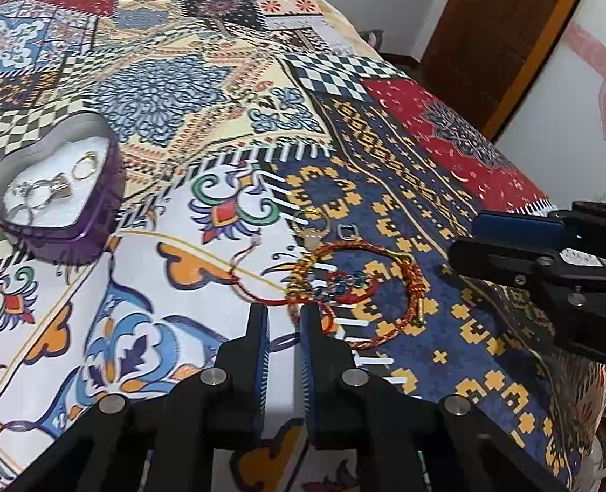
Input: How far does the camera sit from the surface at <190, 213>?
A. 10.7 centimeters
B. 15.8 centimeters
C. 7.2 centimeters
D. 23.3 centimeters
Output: B
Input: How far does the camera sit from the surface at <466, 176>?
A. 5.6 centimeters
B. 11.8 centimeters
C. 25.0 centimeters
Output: C
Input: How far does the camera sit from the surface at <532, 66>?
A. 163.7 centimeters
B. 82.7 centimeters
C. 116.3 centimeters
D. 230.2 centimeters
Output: B
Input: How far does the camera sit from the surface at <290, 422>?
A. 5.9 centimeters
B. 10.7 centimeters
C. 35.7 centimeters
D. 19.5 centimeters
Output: B
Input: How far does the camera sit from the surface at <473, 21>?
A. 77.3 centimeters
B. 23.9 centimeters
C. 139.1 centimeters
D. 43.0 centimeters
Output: C
